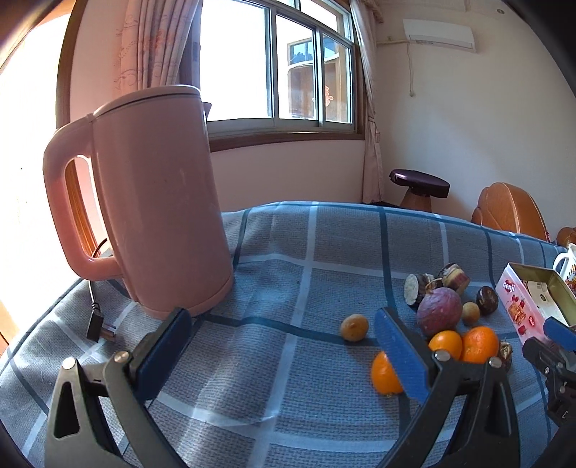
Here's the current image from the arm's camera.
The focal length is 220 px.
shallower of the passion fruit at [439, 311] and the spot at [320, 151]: The passion fruit at [439, 311]
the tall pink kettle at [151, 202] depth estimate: 16 centimeters
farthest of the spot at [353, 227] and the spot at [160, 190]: The spot at [353, 227]
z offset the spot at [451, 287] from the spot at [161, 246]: 3 centimeters
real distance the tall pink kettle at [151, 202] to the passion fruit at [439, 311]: 27 centimeters
